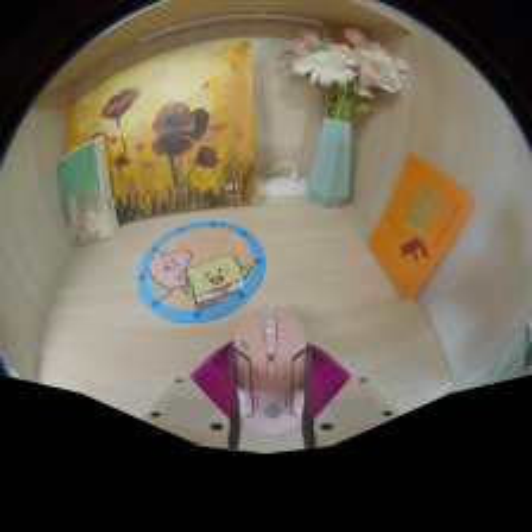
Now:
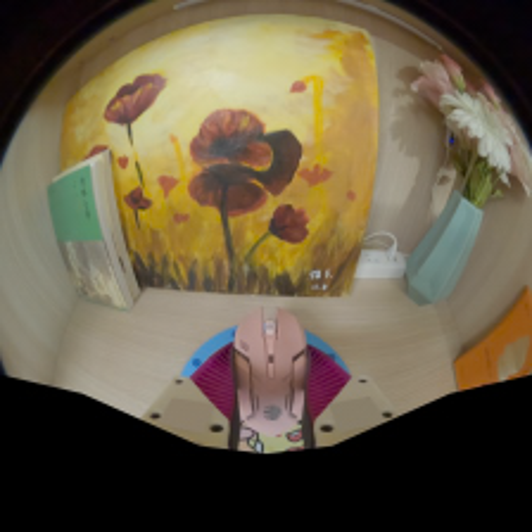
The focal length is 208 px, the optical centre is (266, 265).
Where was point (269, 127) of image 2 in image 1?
[192, 108]
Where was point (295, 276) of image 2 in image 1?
[216, 190]
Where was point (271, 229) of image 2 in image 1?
[197, 161]
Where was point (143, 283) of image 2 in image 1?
[122, 219]
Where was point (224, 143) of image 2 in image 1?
[170, 120]
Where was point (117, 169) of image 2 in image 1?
[109, 145]
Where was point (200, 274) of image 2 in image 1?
[159, 200]
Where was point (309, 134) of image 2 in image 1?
[213, 107]
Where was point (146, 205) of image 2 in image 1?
[126, 163]
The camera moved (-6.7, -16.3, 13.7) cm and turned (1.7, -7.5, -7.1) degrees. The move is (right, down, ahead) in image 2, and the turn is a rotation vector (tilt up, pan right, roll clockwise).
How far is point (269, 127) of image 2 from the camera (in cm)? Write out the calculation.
In image 1: (192, 108)
Lens distortion: too large to triangulate
Depth by eye ≈ 17.5 cm
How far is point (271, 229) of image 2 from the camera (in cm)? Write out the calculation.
In image 1: (197, 161)
Lens distortion: too large to triangulate
Depth by eye ≈ 23.8 cm
